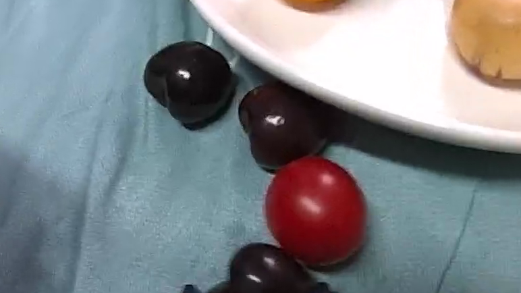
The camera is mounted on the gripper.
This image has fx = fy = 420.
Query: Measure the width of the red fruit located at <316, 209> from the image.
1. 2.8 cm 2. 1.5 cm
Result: 1. 2.8 cm
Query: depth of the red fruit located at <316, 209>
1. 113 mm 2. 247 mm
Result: 1. 113 mm
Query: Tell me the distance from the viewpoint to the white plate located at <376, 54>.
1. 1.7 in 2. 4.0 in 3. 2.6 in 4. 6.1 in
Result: 4. 6.1 in
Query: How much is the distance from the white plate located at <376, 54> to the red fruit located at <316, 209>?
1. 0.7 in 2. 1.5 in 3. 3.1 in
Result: 3. 3.1 in
